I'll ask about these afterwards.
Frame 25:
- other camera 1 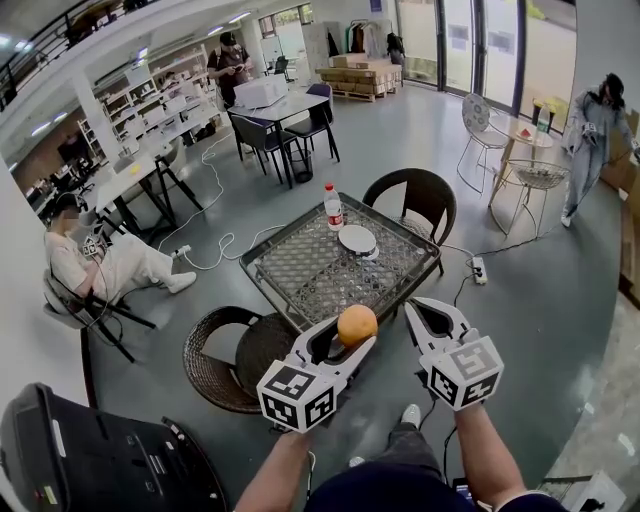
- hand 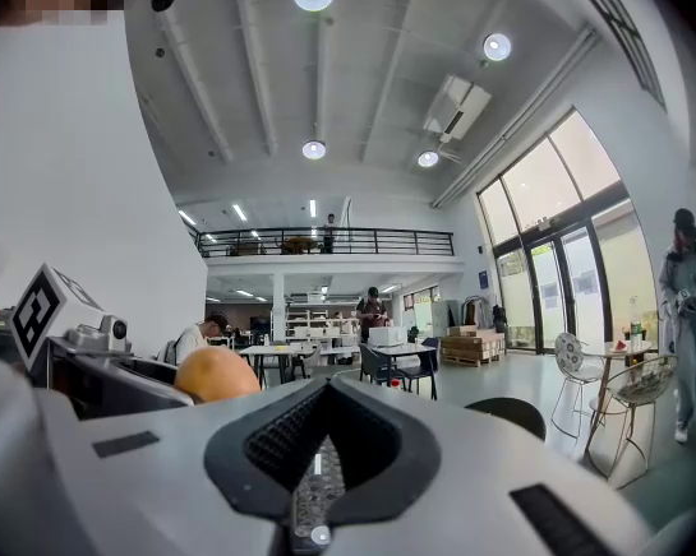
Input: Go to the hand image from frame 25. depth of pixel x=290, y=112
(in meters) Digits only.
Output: 3.54
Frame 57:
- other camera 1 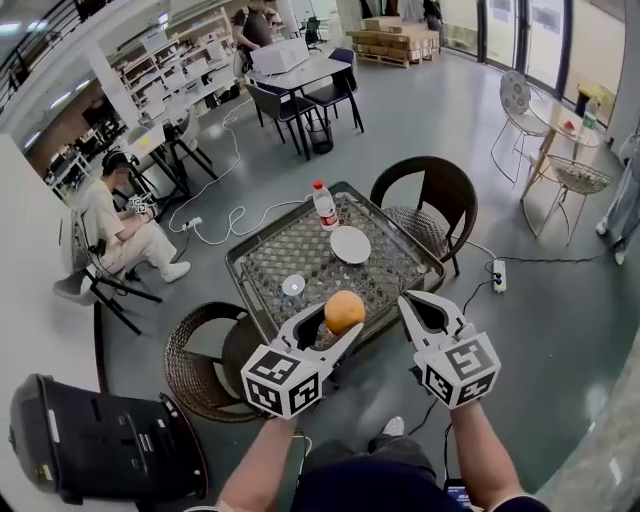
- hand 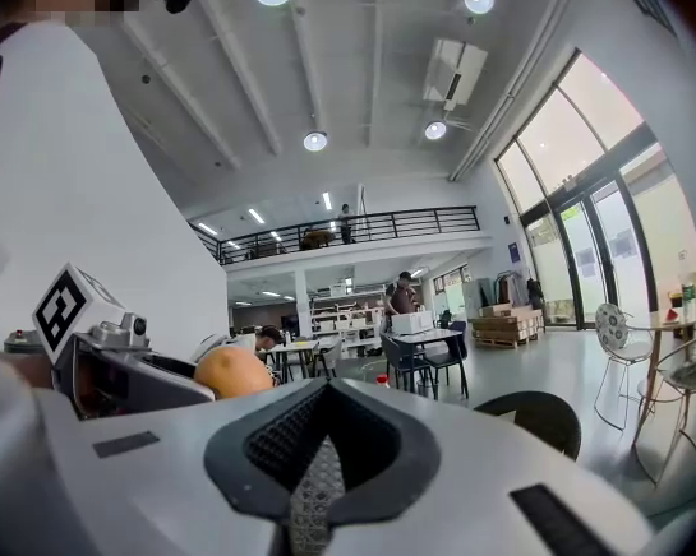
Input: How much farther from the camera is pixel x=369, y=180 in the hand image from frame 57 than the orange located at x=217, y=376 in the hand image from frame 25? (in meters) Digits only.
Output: 4.70
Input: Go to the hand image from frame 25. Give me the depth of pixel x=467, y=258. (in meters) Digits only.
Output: 4.90
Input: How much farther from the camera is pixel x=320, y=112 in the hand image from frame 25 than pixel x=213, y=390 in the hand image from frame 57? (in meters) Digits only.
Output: 3.38
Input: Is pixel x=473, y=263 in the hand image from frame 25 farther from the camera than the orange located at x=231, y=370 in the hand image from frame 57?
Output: yes
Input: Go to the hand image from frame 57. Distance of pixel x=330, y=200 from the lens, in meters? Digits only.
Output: 5.27
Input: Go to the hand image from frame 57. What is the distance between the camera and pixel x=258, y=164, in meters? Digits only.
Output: 4.62
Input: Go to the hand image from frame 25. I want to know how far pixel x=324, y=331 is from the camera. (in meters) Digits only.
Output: 4.32
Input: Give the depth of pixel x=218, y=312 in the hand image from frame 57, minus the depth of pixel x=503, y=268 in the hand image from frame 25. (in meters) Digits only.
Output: -1.57
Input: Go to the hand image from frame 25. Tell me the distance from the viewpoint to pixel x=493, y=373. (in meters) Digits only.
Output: 2.57
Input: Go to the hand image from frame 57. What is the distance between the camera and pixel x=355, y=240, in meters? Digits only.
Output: 4.69
